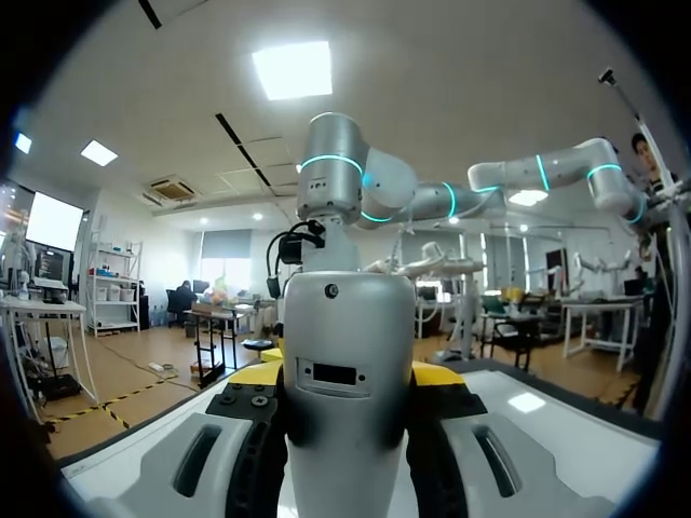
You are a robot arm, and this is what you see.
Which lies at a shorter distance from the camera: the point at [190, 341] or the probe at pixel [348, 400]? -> probe at pixel [348, 400]
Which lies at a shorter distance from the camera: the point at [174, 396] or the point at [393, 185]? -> point at [393, 185]
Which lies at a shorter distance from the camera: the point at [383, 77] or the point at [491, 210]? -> point at [491, 210]
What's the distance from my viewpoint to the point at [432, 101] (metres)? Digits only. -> 1.62
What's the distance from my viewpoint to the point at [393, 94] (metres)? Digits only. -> 1.59
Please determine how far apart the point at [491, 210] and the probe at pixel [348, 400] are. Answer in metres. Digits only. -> 0.61
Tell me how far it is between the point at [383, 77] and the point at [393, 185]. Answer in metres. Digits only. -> 1.78
